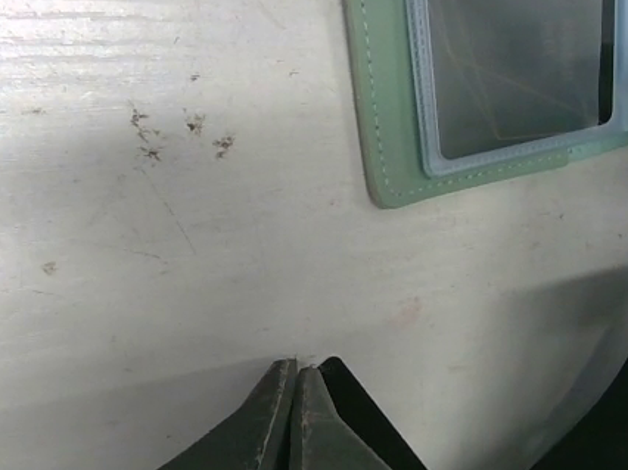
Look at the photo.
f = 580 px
Give the straight-line distance between the card holder at <503, 65> and the tool tip. (in metres)
=> The card holder at <503, 65> is 0.092 metres away.
